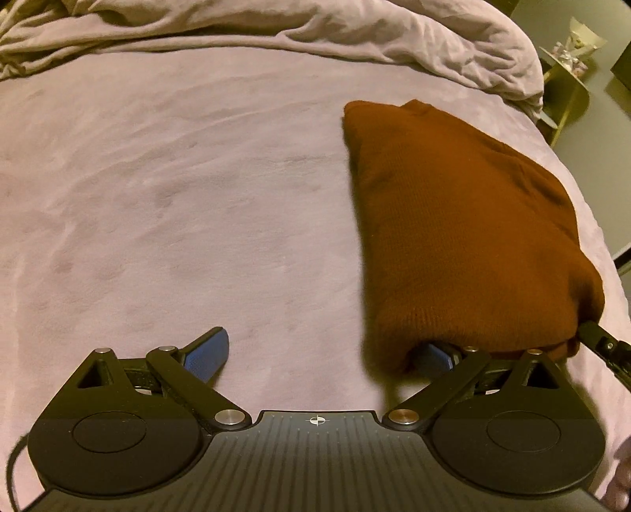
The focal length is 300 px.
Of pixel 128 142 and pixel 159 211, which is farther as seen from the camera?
pixel 128 142

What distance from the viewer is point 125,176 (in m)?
0.192

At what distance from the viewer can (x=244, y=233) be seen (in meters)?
0.184

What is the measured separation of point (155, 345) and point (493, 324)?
0.172 meters

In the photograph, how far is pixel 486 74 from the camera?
43.9cm

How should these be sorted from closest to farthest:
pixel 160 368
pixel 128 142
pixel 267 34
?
1. pixel 160 368
2. pixel 128 142
3. pixel 267 34

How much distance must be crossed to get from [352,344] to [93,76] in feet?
1.499

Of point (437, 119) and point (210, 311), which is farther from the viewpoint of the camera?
point (437, 119)

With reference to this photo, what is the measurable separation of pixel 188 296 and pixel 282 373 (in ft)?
0.221

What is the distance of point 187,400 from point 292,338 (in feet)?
0.298

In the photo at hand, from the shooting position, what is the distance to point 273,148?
232 millimetres

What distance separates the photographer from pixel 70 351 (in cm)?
12.2

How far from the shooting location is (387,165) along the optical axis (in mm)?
197

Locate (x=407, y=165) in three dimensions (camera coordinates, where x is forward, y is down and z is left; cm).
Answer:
(19.0, -6.6, -6.4)

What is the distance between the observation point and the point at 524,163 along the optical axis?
231mm

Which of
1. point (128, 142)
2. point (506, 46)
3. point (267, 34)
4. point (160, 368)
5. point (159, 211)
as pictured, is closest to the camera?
point (160, 368)

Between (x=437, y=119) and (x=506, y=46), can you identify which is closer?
(x=437, y=119)

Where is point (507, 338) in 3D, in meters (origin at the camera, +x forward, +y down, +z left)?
(0.120, 0.039, -0.095)

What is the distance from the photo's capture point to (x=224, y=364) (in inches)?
5.40

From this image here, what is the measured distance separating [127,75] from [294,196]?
0.308 m

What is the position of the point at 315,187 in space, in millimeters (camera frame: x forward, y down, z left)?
(216, -54, 0)

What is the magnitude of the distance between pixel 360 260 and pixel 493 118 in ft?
1.348

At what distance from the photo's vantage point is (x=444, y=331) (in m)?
0.118
